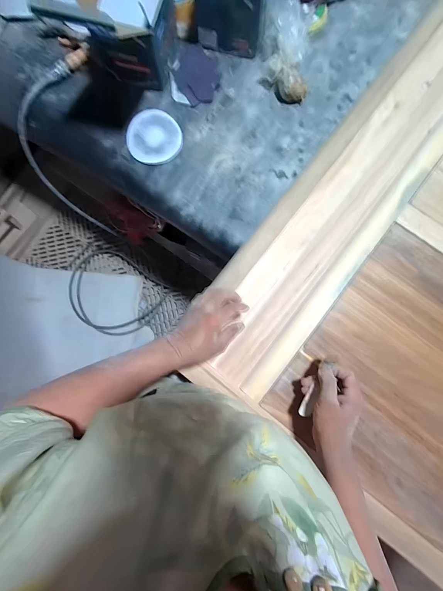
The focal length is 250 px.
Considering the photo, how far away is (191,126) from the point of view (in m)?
0.55

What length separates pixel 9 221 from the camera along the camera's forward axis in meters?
1.17

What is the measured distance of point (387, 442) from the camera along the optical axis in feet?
1.40

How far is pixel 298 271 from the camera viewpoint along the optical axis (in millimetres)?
473

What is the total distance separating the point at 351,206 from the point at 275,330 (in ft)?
0.91

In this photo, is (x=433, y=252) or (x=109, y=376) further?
(x=433, y=252)

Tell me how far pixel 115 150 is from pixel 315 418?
631mm

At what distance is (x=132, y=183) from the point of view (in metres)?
0.56

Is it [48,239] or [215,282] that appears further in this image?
[48,239]

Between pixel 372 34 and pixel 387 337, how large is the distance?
0.66 metres

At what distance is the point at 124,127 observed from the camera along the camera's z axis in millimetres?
548

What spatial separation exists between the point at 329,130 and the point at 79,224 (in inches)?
45.32

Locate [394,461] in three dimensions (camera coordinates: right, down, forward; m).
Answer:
(0.288, 0.275, 0.422)

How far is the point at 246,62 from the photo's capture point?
555 mm

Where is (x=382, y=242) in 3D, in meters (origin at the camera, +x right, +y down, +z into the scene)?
(0.292, -0.097, 0.460)

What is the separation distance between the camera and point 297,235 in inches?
18.92

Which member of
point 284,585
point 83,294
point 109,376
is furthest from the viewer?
point 83,294

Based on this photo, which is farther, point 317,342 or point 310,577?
point 317,342

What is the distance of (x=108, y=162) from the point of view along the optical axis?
55.3 centimetres

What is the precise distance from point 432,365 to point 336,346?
6.64 inches

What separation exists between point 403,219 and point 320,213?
14.3cm

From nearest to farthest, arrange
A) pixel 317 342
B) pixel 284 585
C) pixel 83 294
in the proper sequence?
1. pixel 284 585
2. pixel 317 342
3. pixel 83 294

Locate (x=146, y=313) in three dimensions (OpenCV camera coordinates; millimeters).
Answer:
(-352, 82, 1186)
